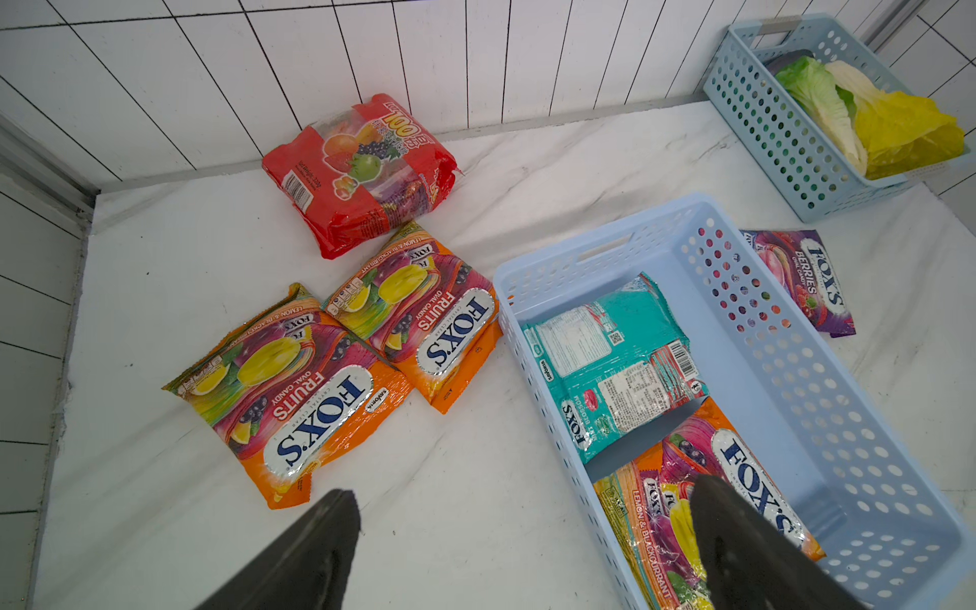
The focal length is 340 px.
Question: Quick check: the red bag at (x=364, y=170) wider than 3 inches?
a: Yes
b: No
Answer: a

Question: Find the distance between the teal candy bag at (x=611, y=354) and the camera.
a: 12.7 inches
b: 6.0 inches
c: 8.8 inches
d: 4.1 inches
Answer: a

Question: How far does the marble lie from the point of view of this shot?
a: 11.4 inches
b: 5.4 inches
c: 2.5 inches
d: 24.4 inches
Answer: a

